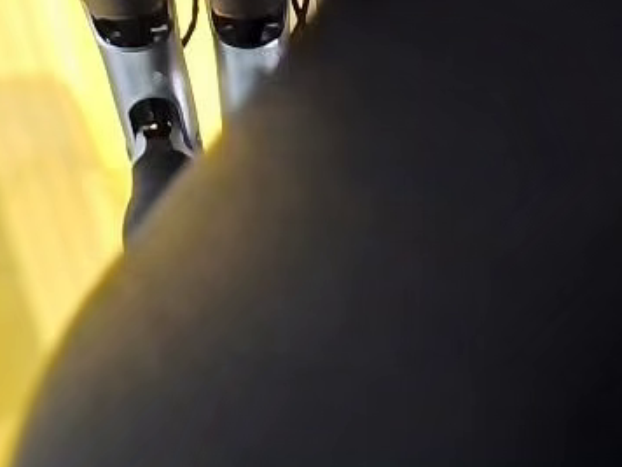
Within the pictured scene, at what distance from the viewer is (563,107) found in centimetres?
5.2

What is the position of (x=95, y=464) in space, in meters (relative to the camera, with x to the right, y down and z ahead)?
(-0.024, 0.026, 0.058)

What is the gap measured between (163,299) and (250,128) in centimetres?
2.3

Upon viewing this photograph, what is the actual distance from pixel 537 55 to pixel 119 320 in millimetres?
53

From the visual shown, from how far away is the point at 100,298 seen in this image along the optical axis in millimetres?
73

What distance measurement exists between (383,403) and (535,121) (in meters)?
0.029

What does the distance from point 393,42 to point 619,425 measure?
42mm

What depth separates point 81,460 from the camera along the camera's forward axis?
6.0 centimetres

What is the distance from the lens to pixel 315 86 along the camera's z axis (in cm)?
6.3

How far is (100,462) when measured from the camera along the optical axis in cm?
5.8

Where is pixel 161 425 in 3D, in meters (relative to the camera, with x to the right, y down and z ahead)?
(-0.016, 0.021, 0.056)

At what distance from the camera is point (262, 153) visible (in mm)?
63

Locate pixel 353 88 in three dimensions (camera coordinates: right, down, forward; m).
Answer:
(0.004, -0.015, 0.060)

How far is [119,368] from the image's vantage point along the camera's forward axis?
0.062 metres

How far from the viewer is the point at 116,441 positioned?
58 millimetres

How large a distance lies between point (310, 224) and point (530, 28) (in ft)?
0.091

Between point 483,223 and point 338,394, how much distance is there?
2.1cm

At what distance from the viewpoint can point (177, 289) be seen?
6.2 cm
